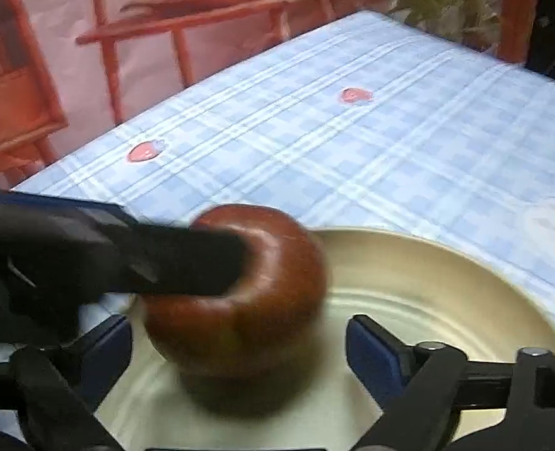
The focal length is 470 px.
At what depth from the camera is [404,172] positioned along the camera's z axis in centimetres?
27.1

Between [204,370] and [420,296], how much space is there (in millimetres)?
94

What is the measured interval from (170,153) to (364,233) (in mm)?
167

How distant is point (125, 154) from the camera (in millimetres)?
320

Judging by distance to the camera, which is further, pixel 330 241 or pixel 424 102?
pixel 424 102

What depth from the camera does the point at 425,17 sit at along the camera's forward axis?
0.843 meters

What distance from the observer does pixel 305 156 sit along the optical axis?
0.957 ft

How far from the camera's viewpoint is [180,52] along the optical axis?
0.767m

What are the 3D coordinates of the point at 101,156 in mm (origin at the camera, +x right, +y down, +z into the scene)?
(-127, -50, 322)

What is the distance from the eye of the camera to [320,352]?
18.3 centimetres

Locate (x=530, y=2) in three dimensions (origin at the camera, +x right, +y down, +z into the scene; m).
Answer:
(0.587, -0.492, 0.868)

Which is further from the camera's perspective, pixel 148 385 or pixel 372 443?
pixel 148 385

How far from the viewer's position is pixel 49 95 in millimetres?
728

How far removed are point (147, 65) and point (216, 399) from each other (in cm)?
71.4

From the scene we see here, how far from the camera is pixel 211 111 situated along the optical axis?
34.9cm

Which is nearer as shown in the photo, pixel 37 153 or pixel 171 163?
pixel 171 163

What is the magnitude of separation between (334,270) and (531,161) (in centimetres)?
16.2
